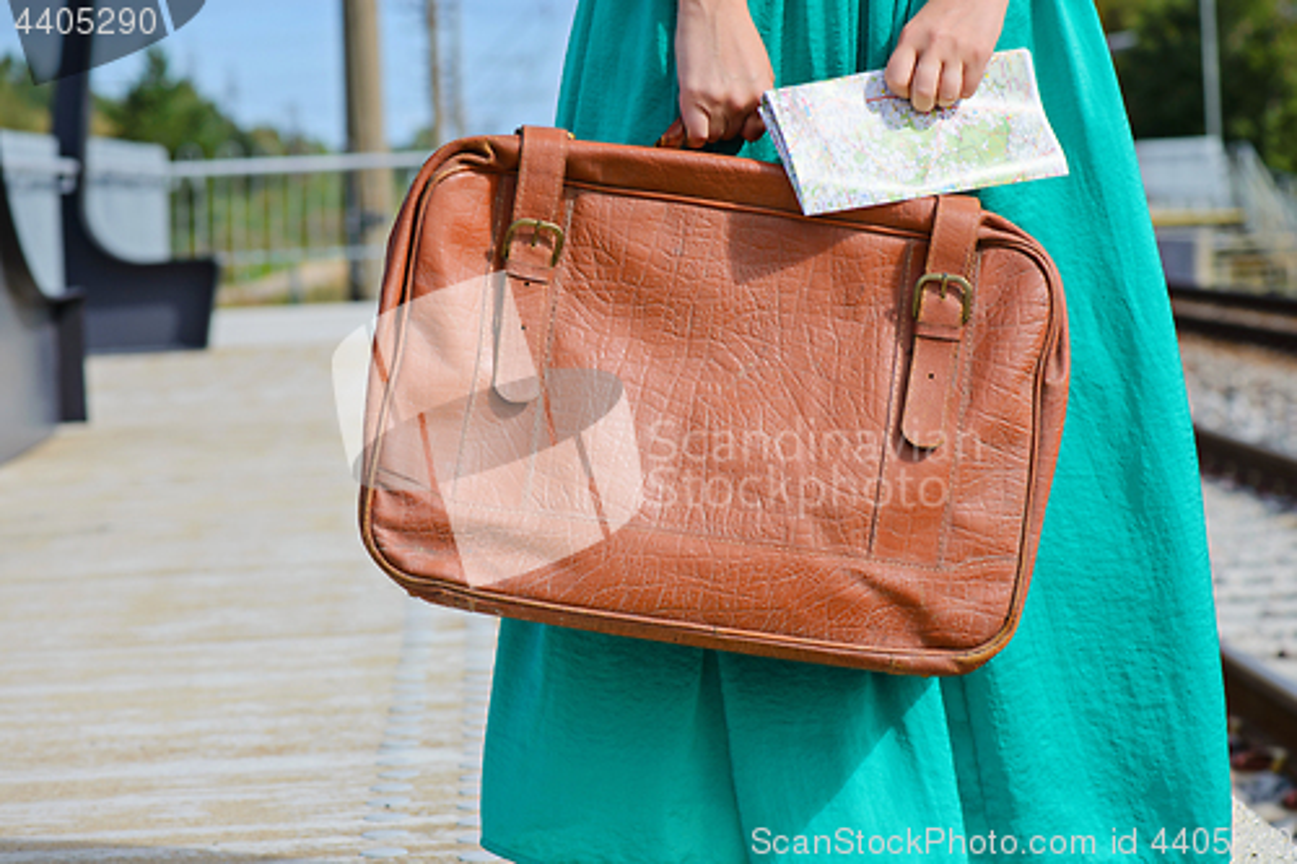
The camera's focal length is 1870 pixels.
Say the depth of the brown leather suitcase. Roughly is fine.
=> around 1.2 meters
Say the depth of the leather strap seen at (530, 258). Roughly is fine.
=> around 1.2 meters
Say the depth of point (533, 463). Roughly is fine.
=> around 1.2 meters
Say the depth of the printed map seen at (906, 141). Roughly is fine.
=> around 1.2 meters
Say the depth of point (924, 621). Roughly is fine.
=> around 1.2 meters
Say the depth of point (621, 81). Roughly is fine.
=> around 1.3 meters
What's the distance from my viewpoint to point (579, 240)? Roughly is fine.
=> around 1.2 meters
